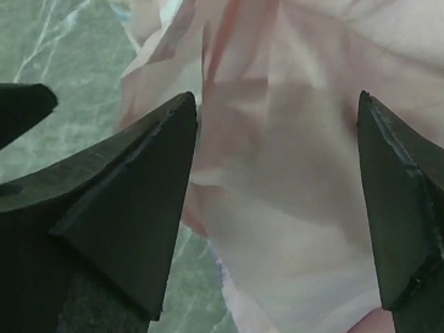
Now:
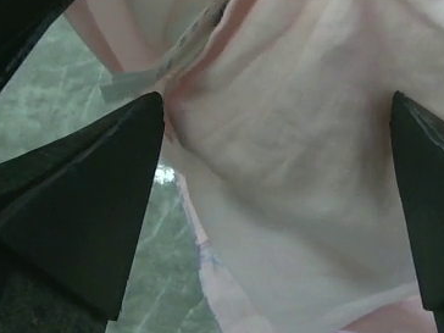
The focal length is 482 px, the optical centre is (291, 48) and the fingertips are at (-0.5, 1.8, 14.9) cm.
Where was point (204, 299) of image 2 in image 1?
[227, 314]
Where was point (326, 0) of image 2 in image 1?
[272, 26]
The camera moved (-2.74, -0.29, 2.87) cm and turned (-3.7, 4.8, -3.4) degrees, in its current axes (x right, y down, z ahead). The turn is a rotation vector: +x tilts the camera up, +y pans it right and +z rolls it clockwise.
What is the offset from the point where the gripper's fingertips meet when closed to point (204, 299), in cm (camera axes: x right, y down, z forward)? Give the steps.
Match in image 1: (227, 314)
Lens distortion: small
Corrected for the turn = (227, 314) rotated by (3.7, -4.8, 3.4) degrees = (174, 273)
Shift in x = 174 - 204 = -30 px
Pixels from centre = 174 - 291 = -117 px
Depth = (focal length * move right - pixels from centre * move ahead) / shift = (482 * (-2.74) - (-117) * 2.87) / (-30) = (-1320.68 - (-335.79)) / (-30) = -984.89 / (-30) = 32.8 cm
Right of the camera: about -6.0 cm
Down from the camera: about 17.3 cm
From the fingertips = (right, down, depth) - fingertips = (-6.0, 17.3, 32.8) - (-0.5, 1.8, 14.9) = (-5.5, 15.5, 17.9) cm
Between the fingers? no
